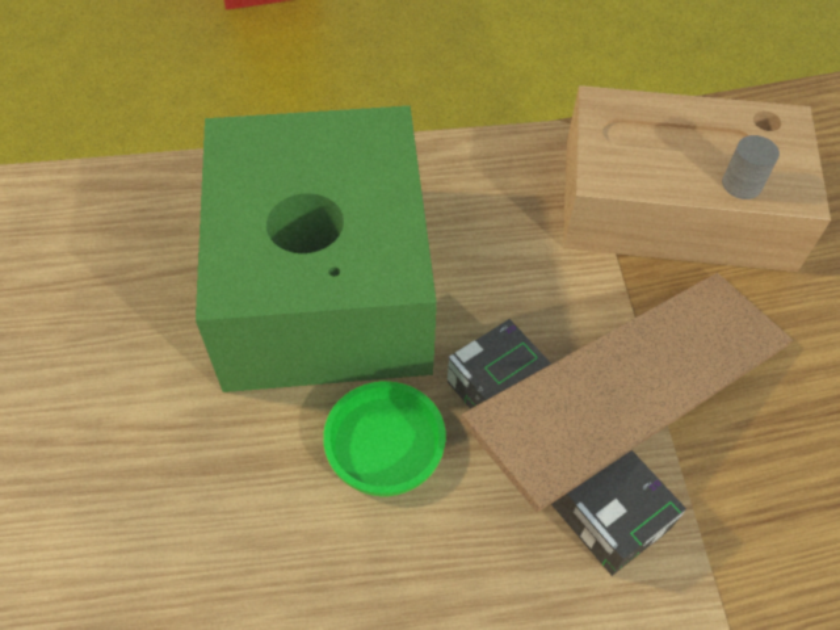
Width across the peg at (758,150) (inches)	1
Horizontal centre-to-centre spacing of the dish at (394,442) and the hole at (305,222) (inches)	4
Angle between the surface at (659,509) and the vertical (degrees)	90
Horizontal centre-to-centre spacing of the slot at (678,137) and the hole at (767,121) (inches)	2
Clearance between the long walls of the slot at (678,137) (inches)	1
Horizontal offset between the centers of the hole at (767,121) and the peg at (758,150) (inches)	2
